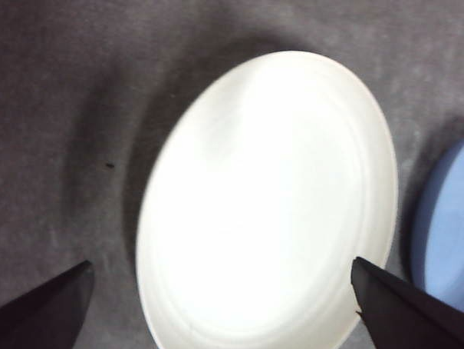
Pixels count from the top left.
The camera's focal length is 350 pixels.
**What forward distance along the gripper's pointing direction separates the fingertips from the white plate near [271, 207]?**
Roughly 4 inches

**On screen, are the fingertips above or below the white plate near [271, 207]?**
Below

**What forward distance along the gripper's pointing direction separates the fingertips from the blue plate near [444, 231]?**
Roughly 8 inches

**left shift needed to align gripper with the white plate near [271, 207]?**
No

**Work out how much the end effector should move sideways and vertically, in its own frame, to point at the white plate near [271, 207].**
Right by 1 inch; down by 1 inch

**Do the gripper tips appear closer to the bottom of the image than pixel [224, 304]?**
No

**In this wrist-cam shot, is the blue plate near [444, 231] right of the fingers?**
Yes

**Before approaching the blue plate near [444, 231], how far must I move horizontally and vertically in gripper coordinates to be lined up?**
Right by 9 inches; down by 4 inches

